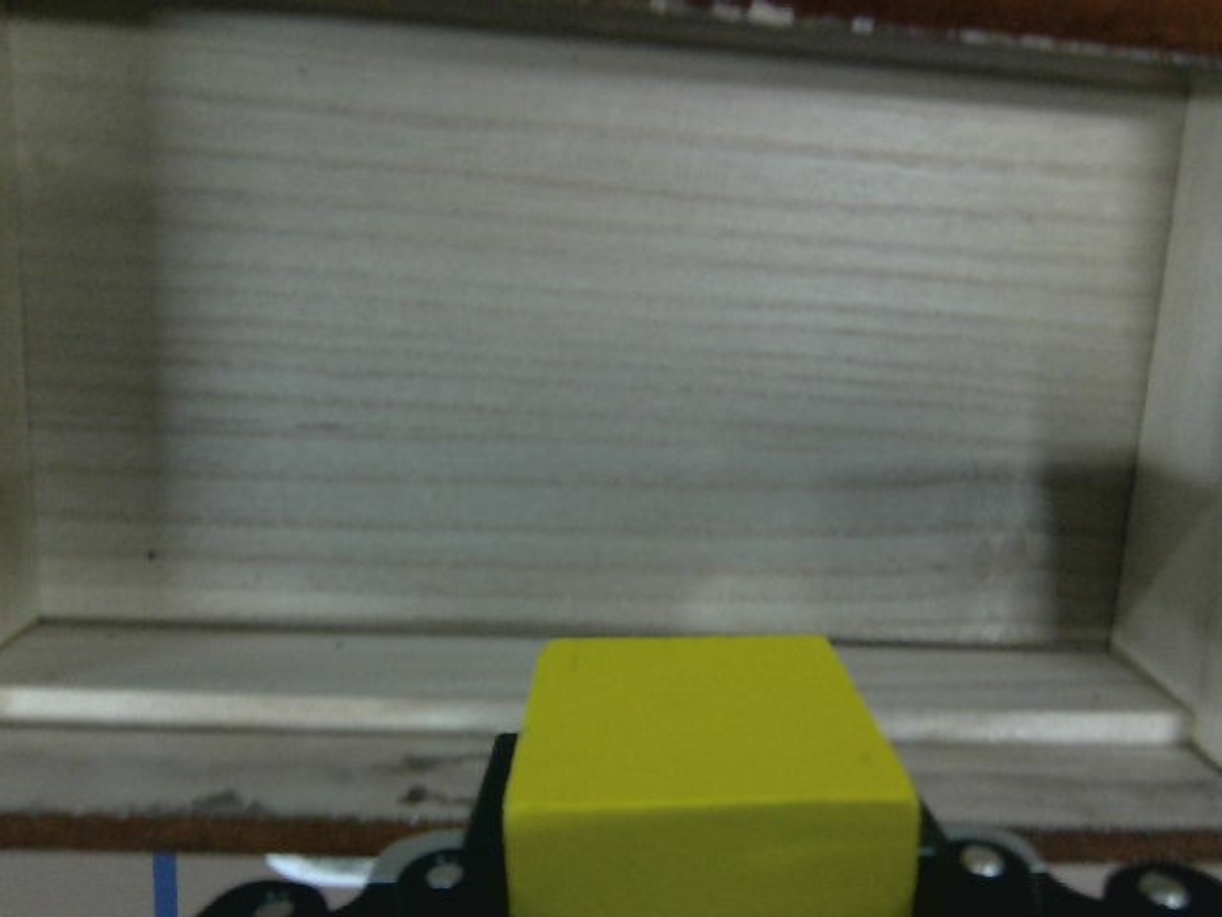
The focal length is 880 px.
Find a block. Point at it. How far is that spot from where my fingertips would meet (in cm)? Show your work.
Where the fingertips would meet: at (684, 778), depth ≈ 16.0 cm
Block: at (707, 774), depth ≈ 11.7 cm
Ahead = object depth - fingertip depth = 11.7 - 16.0 = -4.3 cm
Right of the fingertips ≈ 0.0 cm
Down from the fingertips ≈ -1.6 cm
Distance = √(ahead² + right² + down²) = √((-4.3)² + 0.0² + (-1.6)²) = 4.6 cm
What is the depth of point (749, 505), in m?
0.238
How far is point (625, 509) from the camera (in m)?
0.237
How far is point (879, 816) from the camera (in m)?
0.115
